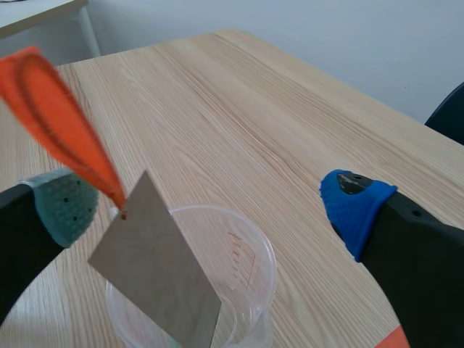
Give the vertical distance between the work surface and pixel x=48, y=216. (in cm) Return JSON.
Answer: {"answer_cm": 17.0}
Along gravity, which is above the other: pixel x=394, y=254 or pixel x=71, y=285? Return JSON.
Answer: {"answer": "pixel x=394, y=254"}
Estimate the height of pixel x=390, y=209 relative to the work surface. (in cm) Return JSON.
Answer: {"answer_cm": 17.5}
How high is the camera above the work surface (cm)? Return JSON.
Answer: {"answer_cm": 24.0}
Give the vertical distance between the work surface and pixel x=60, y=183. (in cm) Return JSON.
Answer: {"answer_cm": 17.5}
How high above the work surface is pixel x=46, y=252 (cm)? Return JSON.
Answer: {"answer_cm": 16.1}
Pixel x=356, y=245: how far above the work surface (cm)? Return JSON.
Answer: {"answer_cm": 15.4}
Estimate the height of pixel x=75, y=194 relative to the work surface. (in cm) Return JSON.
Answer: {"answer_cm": 16.9}
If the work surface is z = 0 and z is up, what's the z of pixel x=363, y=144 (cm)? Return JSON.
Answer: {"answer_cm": 0.0}
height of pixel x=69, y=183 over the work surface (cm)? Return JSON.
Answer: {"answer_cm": 17.3}
